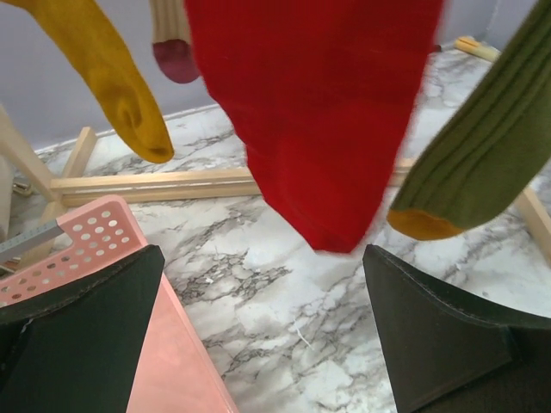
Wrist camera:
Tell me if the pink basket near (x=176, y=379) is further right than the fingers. Nope
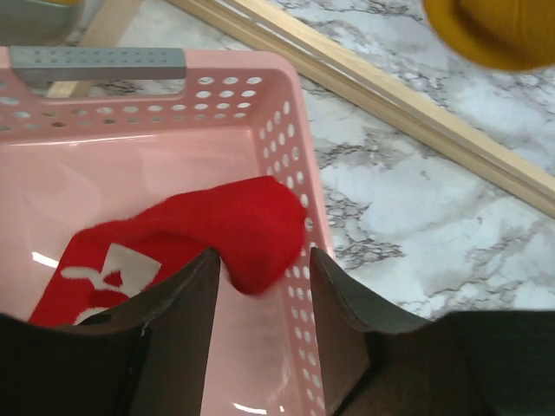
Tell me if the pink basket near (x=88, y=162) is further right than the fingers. Nope
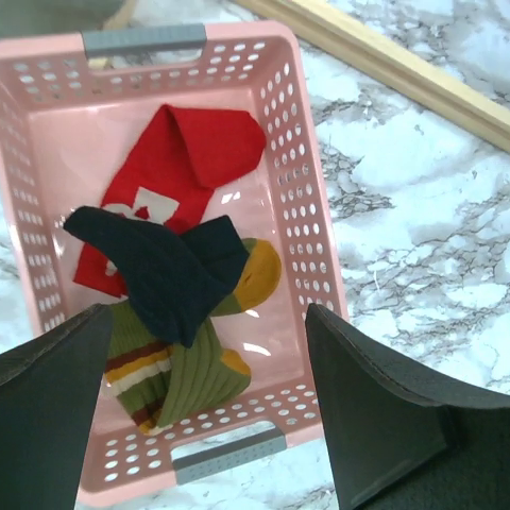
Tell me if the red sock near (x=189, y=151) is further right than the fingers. Nope
